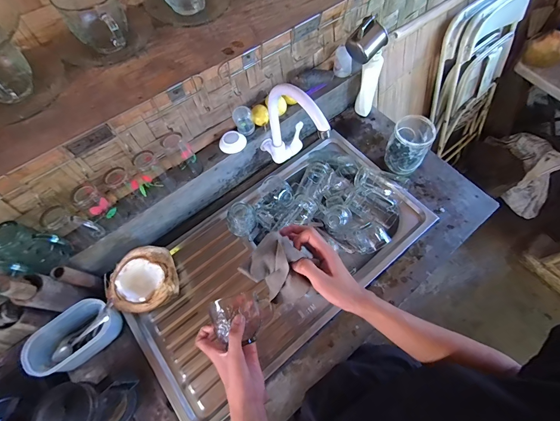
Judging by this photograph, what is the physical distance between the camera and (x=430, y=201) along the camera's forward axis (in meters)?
0.81

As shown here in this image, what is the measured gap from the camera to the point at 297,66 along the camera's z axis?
0.83 m

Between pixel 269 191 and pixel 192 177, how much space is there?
205mm

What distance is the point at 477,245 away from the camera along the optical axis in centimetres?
159.7

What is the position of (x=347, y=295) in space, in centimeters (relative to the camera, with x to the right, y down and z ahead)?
(9.7, 12.2, 43.0)

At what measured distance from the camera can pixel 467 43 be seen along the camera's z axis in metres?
1.09

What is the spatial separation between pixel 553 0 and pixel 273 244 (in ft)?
6.57

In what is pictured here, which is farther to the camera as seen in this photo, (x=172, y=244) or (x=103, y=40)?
(x=172, y=244)

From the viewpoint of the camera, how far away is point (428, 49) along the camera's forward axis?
3.848ft

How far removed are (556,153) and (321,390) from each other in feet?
5.62

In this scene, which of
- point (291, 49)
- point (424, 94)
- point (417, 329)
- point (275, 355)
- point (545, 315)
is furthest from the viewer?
point (545, 315)

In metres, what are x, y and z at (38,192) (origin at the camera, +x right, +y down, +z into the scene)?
(-0.481, -0.035, 0.613)

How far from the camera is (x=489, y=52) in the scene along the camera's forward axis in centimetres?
121.5

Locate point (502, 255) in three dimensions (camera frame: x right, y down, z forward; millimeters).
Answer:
(1187, 237, 1560)

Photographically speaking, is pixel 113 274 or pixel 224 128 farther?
pixel 224 128

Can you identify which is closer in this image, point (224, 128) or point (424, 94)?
point (224, 128)

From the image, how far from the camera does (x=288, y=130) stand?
83.9 centimetres

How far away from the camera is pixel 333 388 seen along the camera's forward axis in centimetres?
51.5

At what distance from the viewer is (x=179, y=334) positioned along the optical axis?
71.1cm

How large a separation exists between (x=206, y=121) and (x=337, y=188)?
15.95 inches

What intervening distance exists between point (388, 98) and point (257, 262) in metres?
0.99

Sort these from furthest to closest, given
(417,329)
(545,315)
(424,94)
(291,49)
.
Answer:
1. (545,315)
2. (424,94)
3. (291,49)
4. (417,329)

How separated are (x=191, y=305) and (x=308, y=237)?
1.504ft
